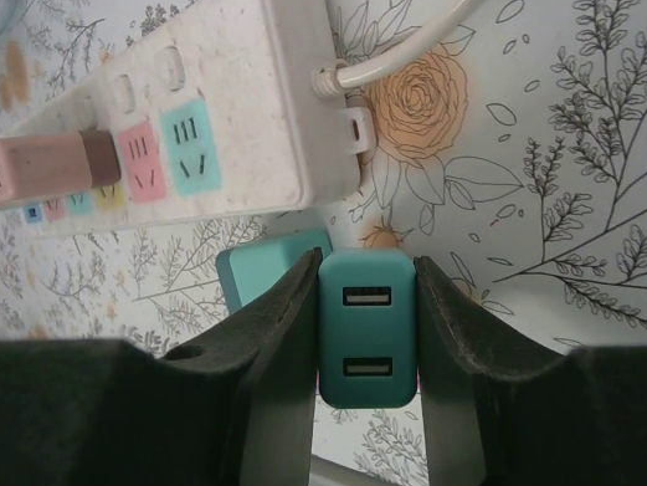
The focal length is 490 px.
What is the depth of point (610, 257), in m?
0.130
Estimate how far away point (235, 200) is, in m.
0.177
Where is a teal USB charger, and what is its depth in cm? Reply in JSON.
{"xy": [366, 336], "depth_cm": 12.2}
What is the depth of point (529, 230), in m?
0.142
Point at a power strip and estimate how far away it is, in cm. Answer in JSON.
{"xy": [186, 93], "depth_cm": 18.3}
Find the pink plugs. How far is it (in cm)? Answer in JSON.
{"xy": [37, 168], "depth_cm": 20.5}
